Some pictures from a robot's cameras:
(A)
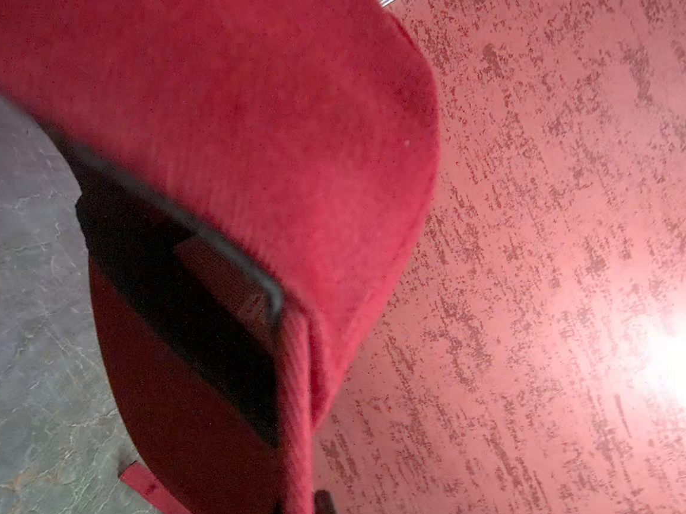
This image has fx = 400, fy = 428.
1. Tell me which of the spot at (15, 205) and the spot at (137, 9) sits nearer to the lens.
The spot at (137, 9)
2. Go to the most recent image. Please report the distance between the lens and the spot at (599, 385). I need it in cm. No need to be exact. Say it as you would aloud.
Fifty-eight centimetres
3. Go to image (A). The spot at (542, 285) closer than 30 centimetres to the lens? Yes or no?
No
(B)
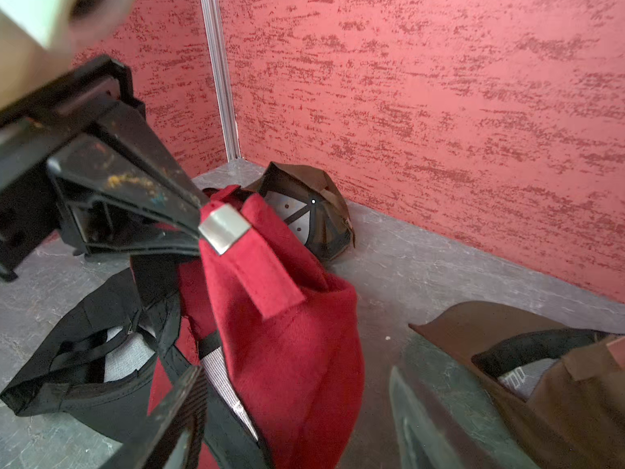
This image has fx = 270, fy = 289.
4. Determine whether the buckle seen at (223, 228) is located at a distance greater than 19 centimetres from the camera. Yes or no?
No
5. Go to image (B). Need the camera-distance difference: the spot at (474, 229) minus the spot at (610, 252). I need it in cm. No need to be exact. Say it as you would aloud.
Eleven centimetres
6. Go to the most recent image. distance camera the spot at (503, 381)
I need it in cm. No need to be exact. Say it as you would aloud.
Thirty-seven centimetres
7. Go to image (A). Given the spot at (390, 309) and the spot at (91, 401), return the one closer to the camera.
The spot at (91, 401)
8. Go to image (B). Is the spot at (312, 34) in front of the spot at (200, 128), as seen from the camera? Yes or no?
Yes
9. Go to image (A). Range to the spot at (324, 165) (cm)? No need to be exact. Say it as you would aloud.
Seven centimetres
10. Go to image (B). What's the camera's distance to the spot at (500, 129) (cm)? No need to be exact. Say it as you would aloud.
Forty-five centimetres
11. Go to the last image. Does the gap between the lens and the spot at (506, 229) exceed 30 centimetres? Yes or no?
Yes
